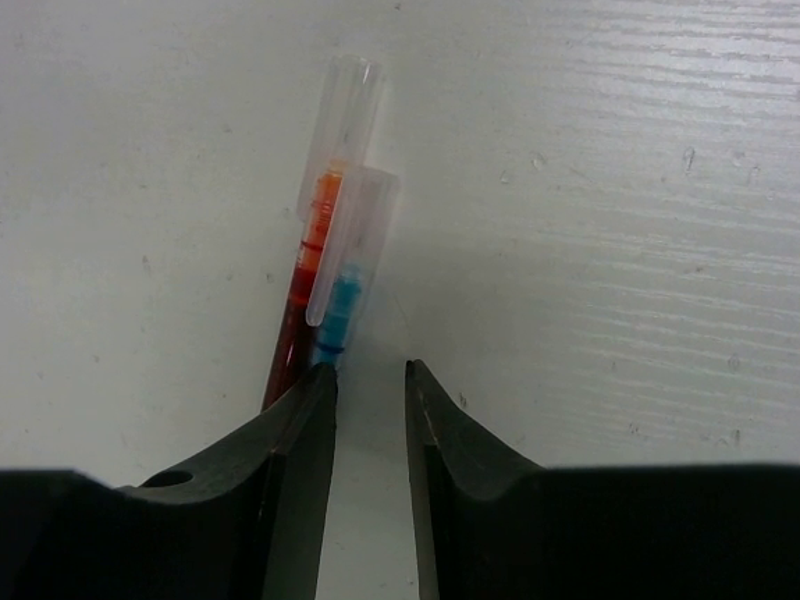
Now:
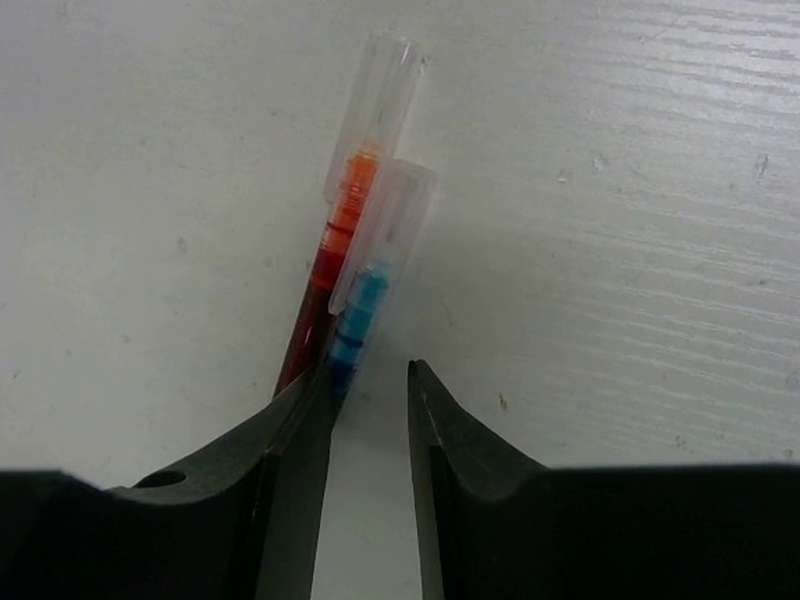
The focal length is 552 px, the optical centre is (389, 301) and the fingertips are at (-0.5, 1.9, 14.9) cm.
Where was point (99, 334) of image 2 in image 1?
[70, 355]
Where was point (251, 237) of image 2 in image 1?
[218, 255]
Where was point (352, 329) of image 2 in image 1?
[330, 336]
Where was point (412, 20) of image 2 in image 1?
[355, 35]
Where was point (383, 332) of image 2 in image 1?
[359, 337]
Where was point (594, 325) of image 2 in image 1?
[544, 319]
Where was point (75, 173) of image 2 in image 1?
[38, 199]
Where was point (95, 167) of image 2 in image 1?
[57, 192]
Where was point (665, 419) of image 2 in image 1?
[618, 407]
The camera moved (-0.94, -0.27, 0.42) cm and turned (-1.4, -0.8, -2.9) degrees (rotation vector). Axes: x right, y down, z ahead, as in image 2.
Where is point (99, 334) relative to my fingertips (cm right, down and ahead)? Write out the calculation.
Match in image 1: (70, 355)
Lens distortion: small
With the camera's turn undone = (70, 355) rotated by (1.4, 0.8, 2.9) degrees = (79, 325)
Parallax in x = 79 - 99 = -20 px
Pixels from centre = 79 - 389 = -310 px
Depth = (focal length · move right - pixels from centre · move ahead) / parallax = (552 · (-0.94) - (-310) · 0.42) / (-20) = (-518.88 - (-130.2)) / (-20) = -388.68 / (-20) = 19.4 cm
Right of the camera = (x - centre x) · depth / focal length = (99 - 389) · 19.4 / 552 = -10.2 cm
Down from the camera = (y - centre y) · depth / focal length = (334 - 301) · 19.4 / 552 = 1.2 cm
Offset = (right, down, depth) - fingertips = (-10.2, 1.2, 19.4) - (-0.5, 1.9, 14.9) = (-9.7, -0.7, 4.5) cm
Between the fingers? no
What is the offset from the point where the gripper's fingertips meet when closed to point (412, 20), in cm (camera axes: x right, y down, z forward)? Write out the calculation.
Match in image 1: (355, 35)
Lens distortion: small
With the camera's turn undone = (355, 35) rotated by (1.4, 0.8, 2.9) degrees = (376, 17)
Parallax in x = 376 - 412 = -36 px
Pixels from centre = 376 - 389 = -13 px
Depth = (focal length · move right - pixels from centre · move ahead) / parallax = (552 · (-0.94) - (-13) · 0.42) / (-36) = (-518.88 - (-5.46)) / (-36) = -513.42 / (-36) = 14.3 cm
Right of the camera = (x - centre x) · depth / focal length = (412 - 389) · 14.3 / 552 = 0.6 cm
Down from the camera = (y - centre y) · depth / focal length = (20 - 301) · 14.3 / 552 = -7.3 cm
Offset = (right, down, depth) - fingertips = (0.6, -7.3, 14.3) - (-0.5, 1.9, 14.9) = (1.1, -9.2, -0.6) cm
Between the fingers? no
